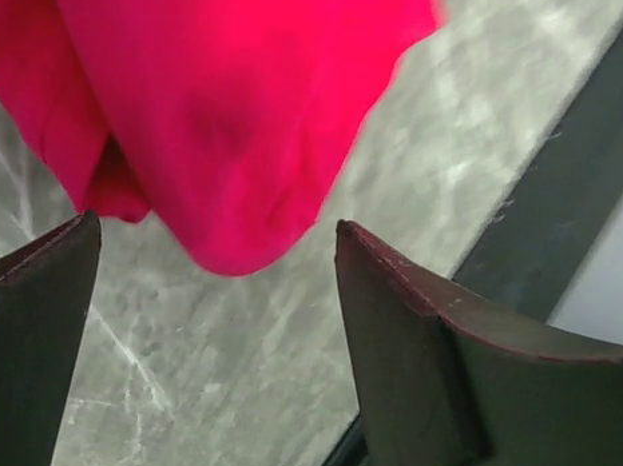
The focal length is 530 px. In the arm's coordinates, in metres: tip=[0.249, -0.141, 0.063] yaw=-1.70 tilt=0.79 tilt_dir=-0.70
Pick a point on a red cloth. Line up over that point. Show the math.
Red cloth: at (214, 96)
Going straight down, the gripper lands at: (168, 195)
Error right in the picture: about 0.017 m
Error up in the picture: about 0.033 m
Picture right, in the arm's axes = (cos(yaw), sin(yaw)) = (cos(-1.70), sin(-1.70)) = (-0.129, -0.992)
Picture up, in the arm's axes = (-sin(yaw), cos(yaw)) = (0.992, -0.129)
Move = error right * picture right + error up * picture up = 0.017 * (-0.129, -0.992) + 0.033 * (0.992, -0.129) = (0.031, -0.021) m
Goal = tip + move = (0.249, -0.141) + (0.031, -0.021) = (0.280, -0.162) m
Length of the move = sqrt(0.031^2 + (-0.021)^2) = 0.037 m
Already lined up (within 0.02 m)? 0.037 >= 0.02, so no
